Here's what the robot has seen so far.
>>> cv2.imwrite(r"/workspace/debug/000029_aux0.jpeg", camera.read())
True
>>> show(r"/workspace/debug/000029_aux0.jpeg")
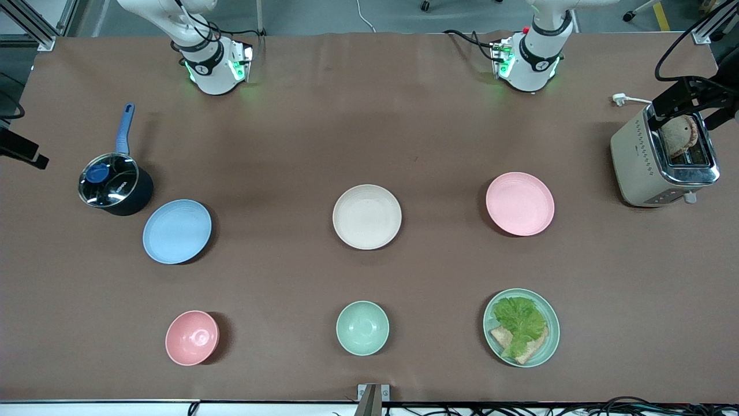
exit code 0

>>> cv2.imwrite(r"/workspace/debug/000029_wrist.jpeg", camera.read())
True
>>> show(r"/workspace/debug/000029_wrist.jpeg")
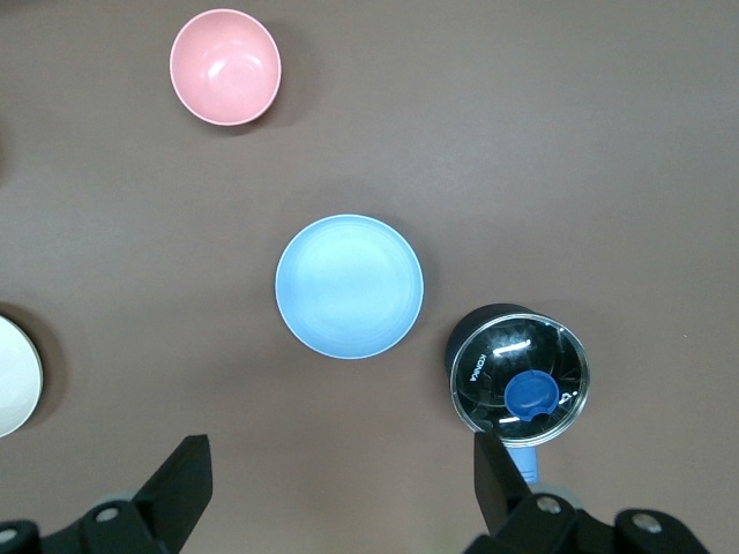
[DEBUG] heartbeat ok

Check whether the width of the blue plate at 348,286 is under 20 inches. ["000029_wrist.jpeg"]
yes
